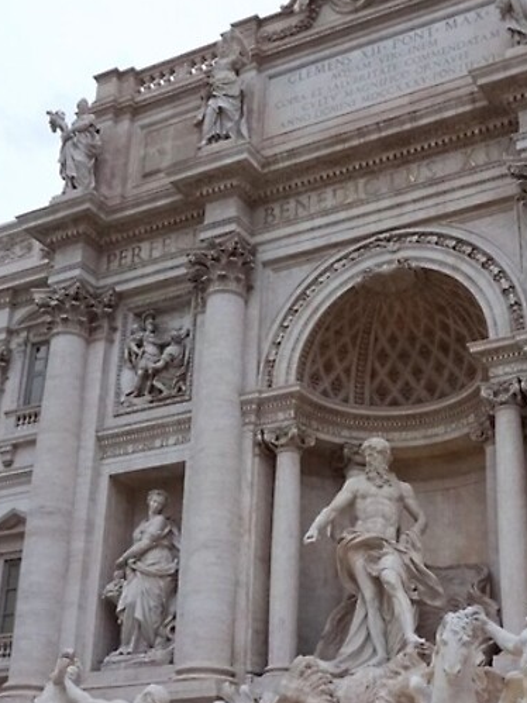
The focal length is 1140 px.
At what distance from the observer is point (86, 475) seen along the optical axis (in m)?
19.5

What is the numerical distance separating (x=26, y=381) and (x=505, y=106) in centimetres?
1080

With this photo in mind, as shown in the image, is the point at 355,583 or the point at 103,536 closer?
the point at 355,583

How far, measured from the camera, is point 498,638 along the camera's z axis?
34.5 ft

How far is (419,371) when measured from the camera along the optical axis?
62.3 feet

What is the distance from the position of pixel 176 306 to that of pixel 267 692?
7.63 m

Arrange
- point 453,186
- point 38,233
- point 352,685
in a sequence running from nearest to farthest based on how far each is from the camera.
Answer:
point 352,685
point 453,186
point 38,233

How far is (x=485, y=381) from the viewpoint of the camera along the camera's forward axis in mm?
16552

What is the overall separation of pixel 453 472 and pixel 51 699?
754cm

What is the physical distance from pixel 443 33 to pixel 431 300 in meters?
4.65

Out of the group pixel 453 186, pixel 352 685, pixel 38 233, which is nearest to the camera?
pixel 352 685

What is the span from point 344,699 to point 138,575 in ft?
17.2

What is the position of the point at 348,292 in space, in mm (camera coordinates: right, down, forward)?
(1371, -944, 18281)

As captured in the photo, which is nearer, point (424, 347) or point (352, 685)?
point (352, 685)

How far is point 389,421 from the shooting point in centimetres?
1869

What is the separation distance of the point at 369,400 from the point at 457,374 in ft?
5.13

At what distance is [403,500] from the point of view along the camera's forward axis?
16580 millimetres

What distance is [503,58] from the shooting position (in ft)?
55.9

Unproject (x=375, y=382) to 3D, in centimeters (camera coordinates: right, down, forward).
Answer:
(190, 53, 1918)

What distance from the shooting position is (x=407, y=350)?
19.0 meters

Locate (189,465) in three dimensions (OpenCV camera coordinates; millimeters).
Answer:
(-1167, 1816, 18114)

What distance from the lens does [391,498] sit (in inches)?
647

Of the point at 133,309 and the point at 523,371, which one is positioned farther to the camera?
the point at 133,309
